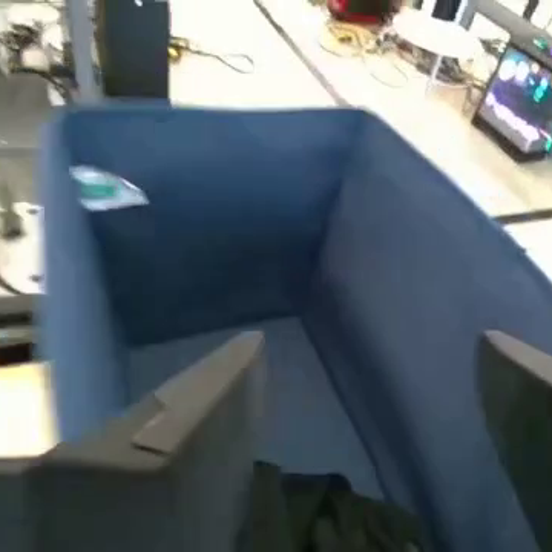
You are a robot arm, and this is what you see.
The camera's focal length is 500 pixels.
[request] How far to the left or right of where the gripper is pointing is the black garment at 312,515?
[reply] Left: 2.3cm
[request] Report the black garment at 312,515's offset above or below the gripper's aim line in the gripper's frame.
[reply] Down: 26.8cm
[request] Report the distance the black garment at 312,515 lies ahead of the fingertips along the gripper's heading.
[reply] 21.4cm
